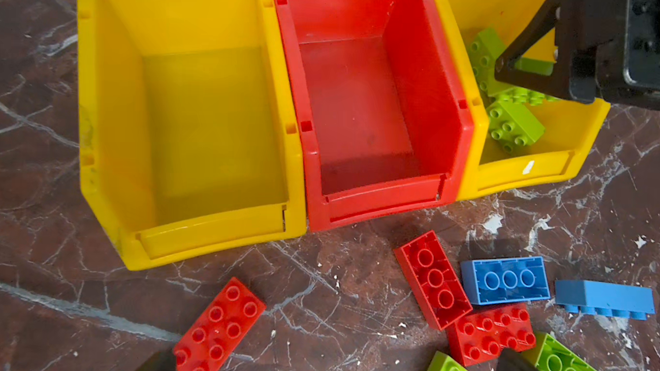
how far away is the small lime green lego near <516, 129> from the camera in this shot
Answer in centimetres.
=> approximately 29.3 centimetres
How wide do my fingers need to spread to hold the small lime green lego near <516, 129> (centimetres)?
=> approximately 4.8 centimetres
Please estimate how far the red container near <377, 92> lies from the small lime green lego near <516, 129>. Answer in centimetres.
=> approximately 12.9 centimetres
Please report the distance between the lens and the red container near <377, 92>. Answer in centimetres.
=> approximately 30.9 centimetres
